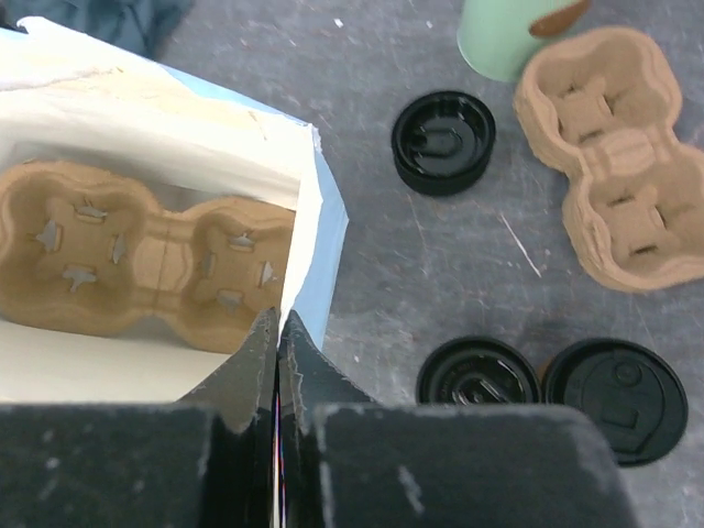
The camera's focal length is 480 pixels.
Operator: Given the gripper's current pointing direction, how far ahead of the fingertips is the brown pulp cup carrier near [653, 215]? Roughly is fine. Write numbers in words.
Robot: Eight inches
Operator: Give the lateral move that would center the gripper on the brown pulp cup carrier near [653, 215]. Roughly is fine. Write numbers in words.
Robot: Right: twelve inches
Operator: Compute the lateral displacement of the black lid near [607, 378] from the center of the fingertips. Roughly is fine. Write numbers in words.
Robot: Right: nine inches
